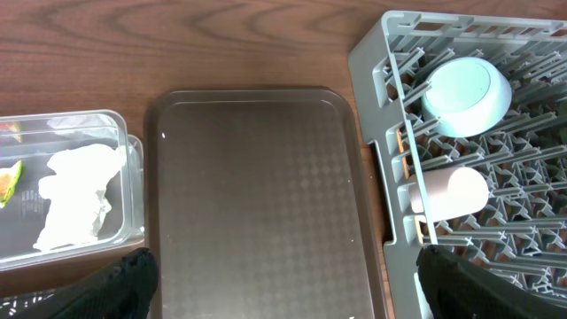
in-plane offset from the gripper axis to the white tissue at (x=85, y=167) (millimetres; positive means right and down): -230, 79
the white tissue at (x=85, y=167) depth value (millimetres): 327
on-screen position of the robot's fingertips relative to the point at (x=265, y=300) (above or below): above
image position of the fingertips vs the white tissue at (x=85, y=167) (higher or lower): lower
